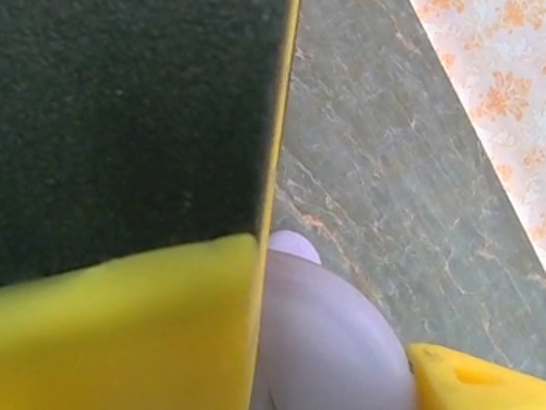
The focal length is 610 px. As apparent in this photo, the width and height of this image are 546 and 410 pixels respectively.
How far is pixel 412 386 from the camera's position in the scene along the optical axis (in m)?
0.083

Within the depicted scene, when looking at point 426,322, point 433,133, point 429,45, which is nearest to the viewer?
point 426,322

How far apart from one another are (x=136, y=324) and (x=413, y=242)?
0.485 m

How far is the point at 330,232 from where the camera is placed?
465mm

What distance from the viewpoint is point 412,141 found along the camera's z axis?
57.7cm

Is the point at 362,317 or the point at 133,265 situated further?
the point at 362,317

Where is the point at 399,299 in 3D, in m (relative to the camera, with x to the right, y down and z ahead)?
(0.098, 0.072, 0.480)

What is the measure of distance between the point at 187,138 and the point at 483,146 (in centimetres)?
65.0

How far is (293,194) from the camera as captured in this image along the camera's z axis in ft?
1.507

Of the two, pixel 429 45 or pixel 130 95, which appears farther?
pixel 429 45

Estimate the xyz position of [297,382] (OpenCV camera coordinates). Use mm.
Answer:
(3, 21, 75)

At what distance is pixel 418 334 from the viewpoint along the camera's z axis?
1.561ft

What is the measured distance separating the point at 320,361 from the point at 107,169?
4.2cm

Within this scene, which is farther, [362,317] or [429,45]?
[429,45]

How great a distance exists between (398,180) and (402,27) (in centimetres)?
21.4

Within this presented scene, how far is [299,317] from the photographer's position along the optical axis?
76 mm

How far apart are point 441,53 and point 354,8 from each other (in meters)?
0.140

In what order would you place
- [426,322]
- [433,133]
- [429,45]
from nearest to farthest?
[426,322]
[433,133]
[429,45]

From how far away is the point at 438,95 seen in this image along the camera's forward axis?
63.9 cm

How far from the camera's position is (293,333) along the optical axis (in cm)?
7.5

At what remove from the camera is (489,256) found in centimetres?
57.2

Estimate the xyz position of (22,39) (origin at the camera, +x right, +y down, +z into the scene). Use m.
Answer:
(-0.016, -0.011, 0.038)

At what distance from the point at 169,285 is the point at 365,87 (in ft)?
1.784
